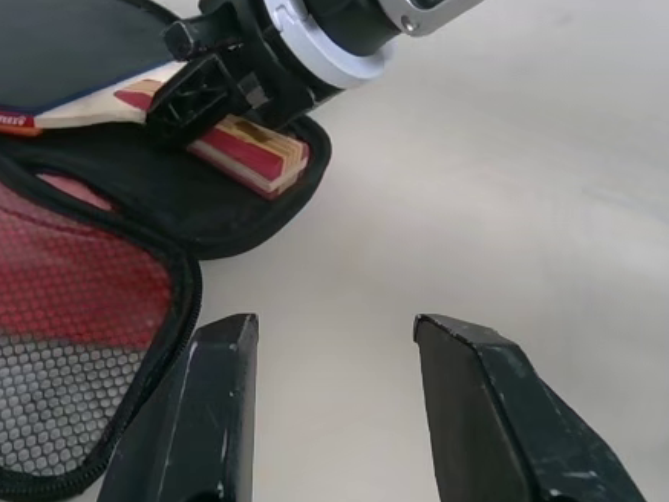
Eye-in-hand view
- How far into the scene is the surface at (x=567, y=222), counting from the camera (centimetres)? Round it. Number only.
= 30
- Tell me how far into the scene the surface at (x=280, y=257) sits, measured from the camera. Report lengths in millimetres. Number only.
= 263
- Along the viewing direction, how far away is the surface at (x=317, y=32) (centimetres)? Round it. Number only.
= 22
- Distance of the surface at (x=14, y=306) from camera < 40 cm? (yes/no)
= Yes.
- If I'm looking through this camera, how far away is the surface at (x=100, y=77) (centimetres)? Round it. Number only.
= 29
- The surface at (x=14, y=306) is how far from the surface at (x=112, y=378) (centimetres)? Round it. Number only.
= 5
